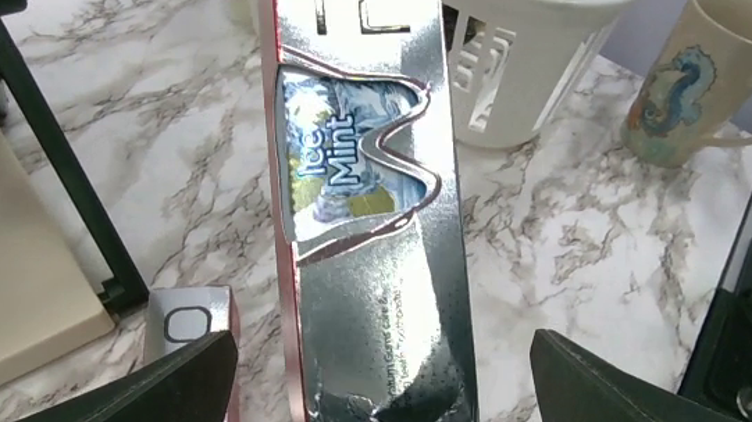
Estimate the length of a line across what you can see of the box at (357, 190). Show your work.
True size ≈ 4.9 cm
Edges: (273, 197), (455, 182)
Apparent size = √((455 − 273)² + (197 − 182)²) = 183 px
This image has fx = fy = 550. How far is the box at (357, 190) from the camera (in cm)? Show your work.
Distance = focal length × true size / apparent size = 550 × 4.9 / 183 = 14.7 cm
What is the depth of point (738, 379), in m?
0.40
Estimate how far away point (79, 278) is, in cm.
33.0
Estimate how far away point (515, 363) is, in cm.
38.2
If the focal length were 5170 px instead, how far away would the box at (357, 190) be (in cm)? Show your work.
Distance = focal length × true size / apparent size = 5170 × 4.9 / 183 = 138.4 cm
